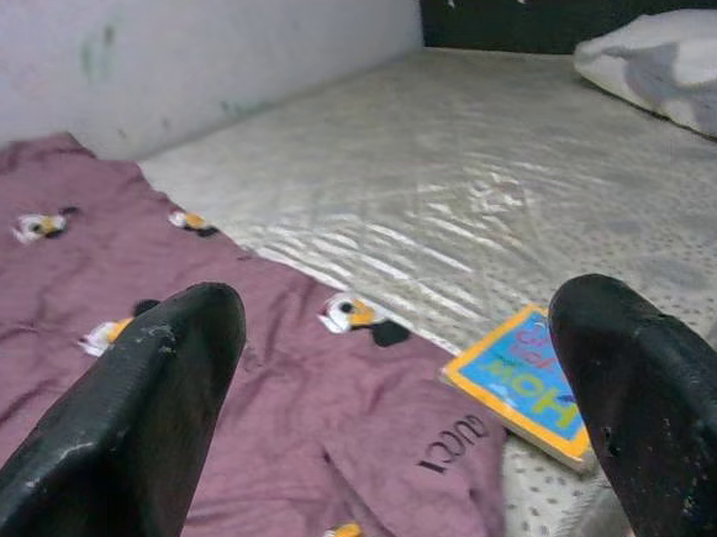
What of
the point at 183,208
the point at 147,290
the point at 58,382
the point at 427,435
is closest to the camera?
the point at 427,435

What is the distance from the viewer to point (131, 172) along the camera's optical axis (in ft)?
3.577

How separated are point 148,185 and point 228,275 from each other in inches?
18.71

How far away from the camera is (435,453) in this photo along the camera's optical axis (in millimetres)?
392

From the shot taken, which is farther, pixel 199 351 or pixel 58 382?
pixel 58 382

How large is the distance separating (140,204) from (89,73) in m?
0.436

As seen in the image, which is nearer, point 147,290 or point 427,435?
point 427,435

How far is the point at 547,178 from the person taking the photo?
0.873 m

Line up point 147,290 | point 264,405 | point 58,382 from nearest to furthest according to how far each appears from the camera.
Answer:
point 264,405, point 58,382, point 147,290

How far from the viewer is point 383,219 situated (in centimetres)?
84.0

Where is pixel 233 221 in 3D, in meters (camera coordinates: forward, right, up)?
(0.919, -0.227, 0.084)

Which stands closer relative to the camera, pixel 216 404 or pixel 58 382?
pixel 216 404

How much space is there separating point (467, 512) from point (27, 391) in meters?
0.511

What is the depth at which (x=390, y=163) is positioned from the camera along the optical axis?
1022 millimetres

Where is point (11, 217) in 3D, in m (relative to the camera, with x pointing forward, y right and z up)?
(0.946, -0.649, 0.094)

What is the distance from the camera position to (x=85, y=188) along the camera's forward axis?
3.379 feet

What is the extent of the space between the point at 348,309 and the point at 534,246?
289 millimetres

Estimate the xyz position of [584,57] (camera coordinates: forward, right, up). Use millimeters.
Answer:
(1193, 540, 504)

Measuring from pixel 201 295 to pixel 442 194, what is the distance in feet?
2.692

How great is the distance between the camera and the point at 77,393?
64 millimetres

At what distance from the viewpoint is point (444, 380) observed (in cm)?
48.3

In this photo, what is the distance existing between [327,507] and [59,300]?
1.812ft

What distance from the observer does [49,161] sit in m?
1.077
